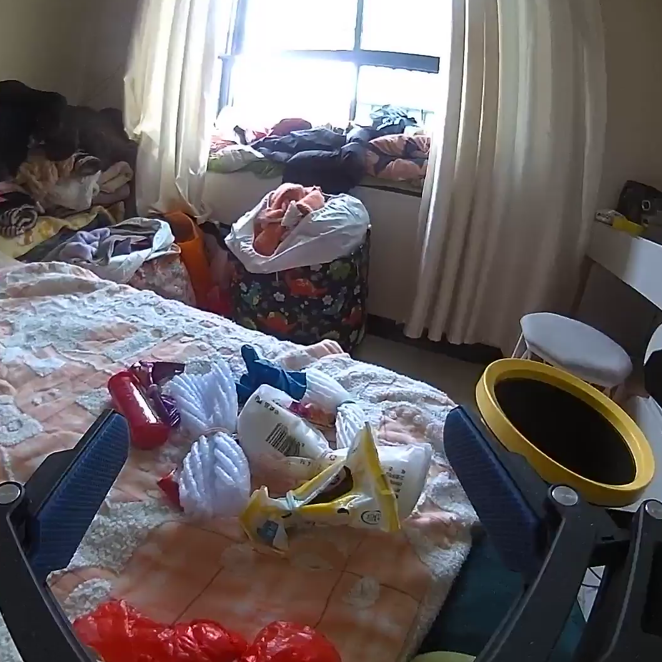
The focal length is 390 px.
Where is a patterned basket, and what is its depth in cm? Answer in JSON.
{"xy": [313, 303], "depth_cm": 128.9}
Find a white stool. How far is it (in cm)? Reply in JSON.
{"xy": [563, 342], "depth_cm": 76.4}
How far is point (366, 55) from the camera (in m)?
1.93
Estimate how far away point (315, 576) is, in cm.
21.3
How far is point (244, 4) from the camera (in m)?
2.14
